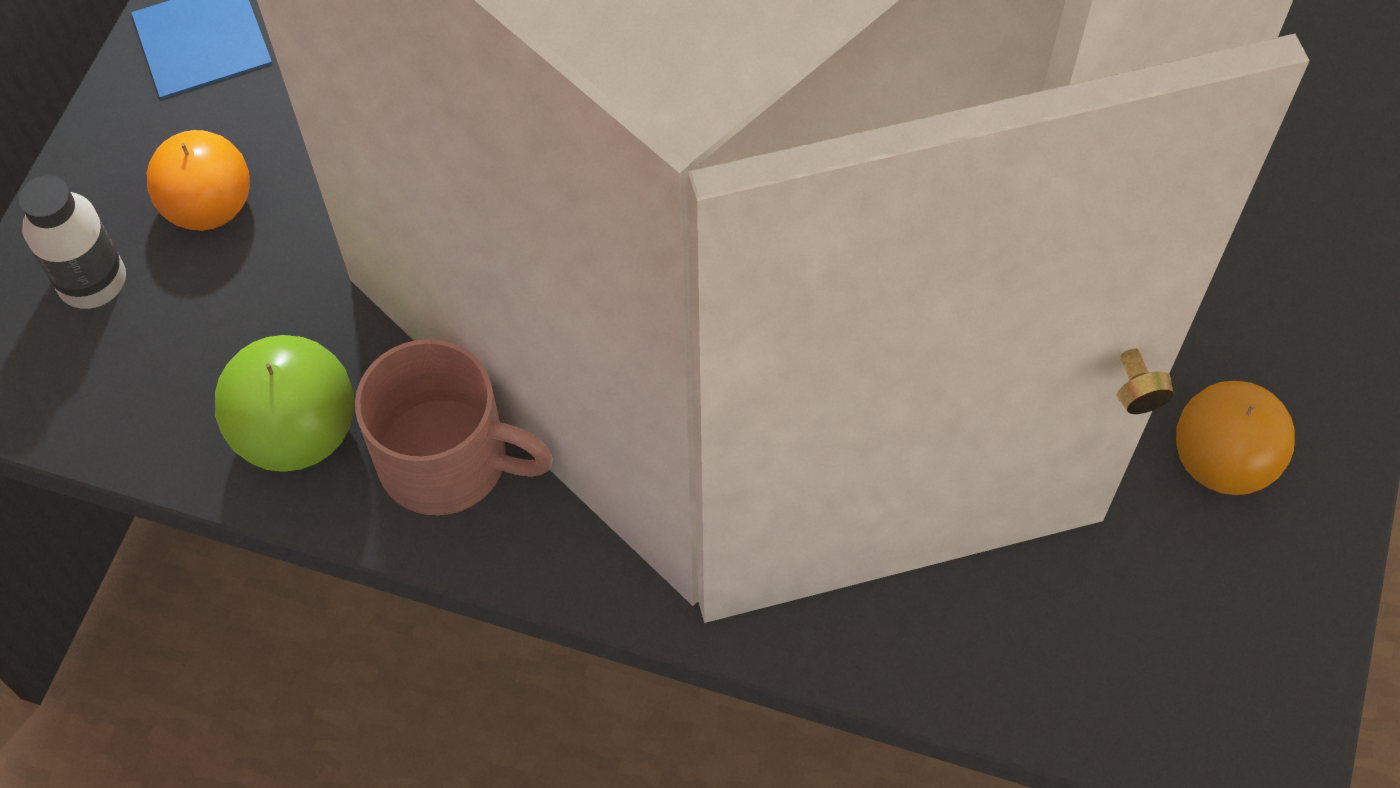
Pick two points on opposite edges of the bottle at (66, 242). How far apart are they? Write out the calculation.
True size ≈ 4.6 cm
Endpoints: (37, 260), (101, 222)
Apparent size = √((101 - 37)² + (260 - 222)²) = 74 px
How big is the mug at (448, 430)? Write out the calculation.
True size ≈ 10.5 cm
Endpoints: (408, 342), (480, 500)
Apparent size = √((480 - 408)² + (500 - 342)²) = 174 px
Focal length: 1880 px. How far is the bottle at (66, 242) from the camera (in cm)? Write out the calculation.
Distance = focal length × true size / apparent size = 1880 × 4.6 / 74 = 116.9 cm
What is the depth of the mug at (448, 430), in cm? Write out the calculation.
Distance = focal length × true size / apparent size = 1880 × 10.5 / 174 = 113.4 cm
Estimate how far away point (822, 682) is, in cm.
109.2
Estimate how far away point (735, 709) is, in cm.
172.6
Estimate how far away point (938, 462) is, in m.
0.990
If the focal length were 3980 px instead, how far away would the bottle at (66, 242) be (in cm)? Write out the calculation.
Distance = focal length × true size / apparent size = 3980 × 4.6 / 74 = 247.4 cm
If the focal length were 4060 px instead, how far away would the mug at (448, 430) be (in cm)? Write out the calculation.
Distance = focal length × true size / apparent size = 4060 × 10.5 / 174 = 245.0 cm
